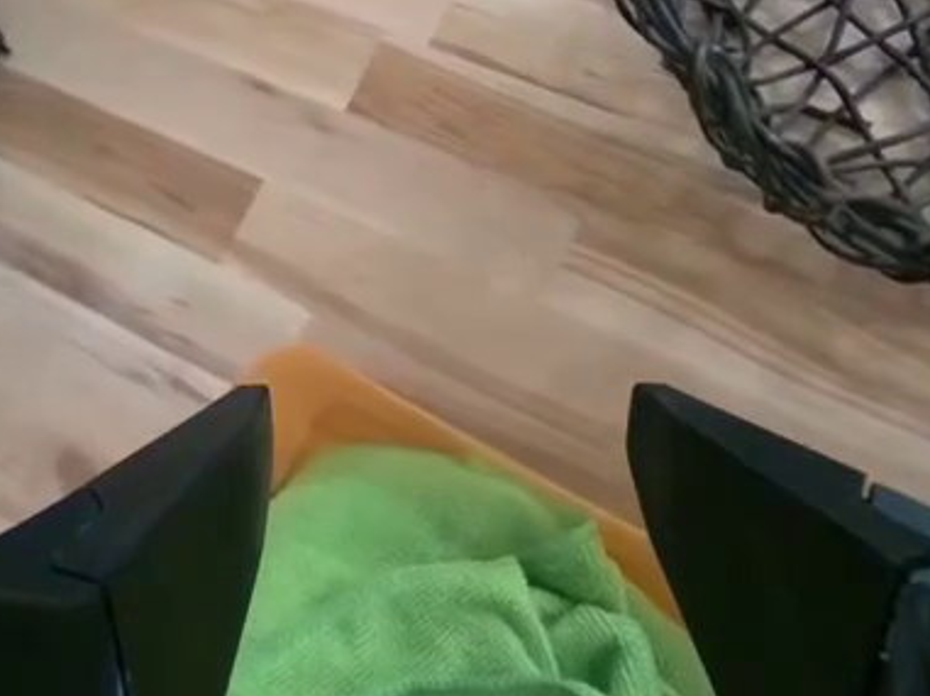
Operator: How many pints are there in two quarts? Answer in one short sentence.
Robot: There are four pints in two quarts.
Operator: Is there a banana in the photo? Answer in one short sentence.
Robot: No, there is no banana in the photo.
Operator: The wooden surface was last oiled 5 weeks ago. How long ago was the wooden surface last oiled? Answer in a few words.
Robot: 5 weeks ago
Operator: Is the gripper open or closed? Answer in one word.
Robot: Open
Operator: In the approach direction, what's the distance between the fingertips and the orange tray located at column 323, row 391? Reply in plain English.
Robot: That'd be 181 millimetres.
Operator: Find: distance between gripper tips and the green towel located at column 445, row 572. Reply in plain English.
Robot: About 160 millimetres straight-line.
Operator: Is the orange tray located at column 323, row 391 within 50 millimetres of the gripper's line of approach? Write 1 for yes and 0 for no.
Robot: 0
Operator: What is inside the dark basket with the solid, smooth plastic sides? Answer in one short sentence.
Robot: The dark basket doesn't have solid, smooth plastic sides; it is made of woven strands with open gaps.
